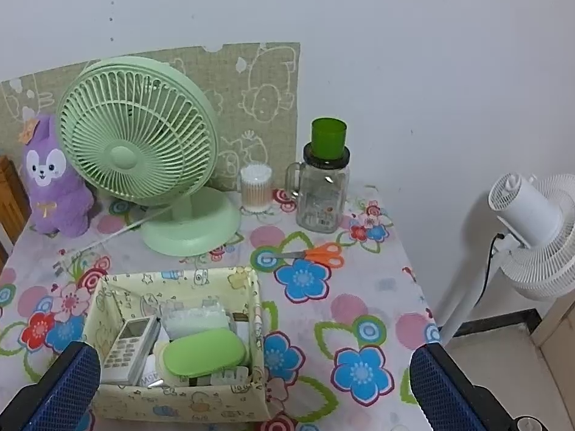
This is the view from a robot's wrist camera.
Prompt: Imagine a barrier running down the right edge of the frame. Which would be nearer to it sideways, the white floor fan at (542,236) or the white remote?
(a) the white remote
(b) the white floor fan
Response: b

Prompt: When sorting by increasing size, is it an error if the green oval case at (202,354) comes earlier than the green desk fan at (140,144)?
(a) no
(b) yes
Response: a

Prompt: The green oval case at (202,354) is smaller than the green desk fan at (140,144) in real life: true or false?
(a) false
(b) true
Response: b

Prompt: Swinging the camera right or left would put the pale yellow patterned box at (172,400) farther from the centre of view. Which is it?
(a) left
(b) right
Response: b

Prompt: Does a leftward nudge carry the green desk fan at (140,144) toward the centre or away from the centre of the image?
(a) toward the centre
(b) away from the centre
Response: b

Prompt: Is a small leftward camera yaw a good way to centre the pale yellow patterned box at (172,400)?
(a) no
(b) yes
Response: b

